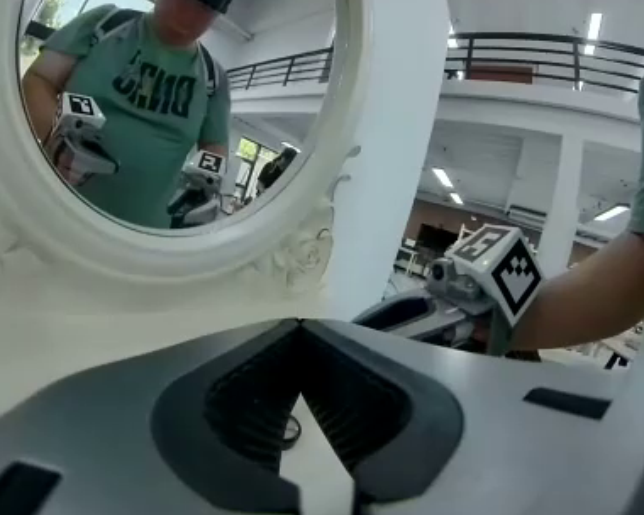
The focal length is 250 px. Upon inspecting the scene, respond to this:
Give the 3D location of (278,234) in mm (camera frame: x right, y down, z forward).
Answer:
(-64, -33, 378)

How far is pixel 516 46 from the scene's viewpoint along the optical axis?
2.063 metres

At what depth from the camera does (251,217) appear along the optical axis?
35.7 centimetres

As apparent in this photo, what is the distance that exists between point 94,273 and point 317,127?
0.391 m

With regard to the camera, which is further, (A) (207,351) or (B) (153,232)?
(B) (153,232)

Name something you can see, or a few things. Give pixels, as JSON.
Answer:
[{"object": "railed balcony", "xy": [563, 58]}, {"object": "oval mirror", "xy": [183, 39]}]

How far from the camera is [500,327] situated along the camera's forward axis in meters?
0.210

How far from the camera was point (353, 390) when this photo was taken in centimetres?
8.0

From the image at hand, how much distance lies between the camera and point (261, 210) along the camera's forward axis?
0.368m

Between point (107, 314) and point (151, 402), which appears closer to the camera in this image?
point (151, 402)

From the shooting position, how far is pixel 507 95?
1.981 m

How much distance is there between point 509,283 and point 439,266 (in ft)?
0.247

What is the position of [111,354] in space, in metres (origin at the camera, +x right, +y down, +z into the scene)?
(-0.240, 0.128, 0.249)

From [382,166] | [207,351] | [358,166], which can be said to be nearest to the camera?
[207,351]

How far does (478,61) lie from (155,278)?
3737mm

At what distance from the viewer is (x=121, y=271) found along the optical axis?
22.1 cm

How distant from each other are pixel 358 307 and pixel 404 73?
0.683 m

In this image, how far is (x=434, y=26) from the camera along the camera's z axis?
2.093 ft
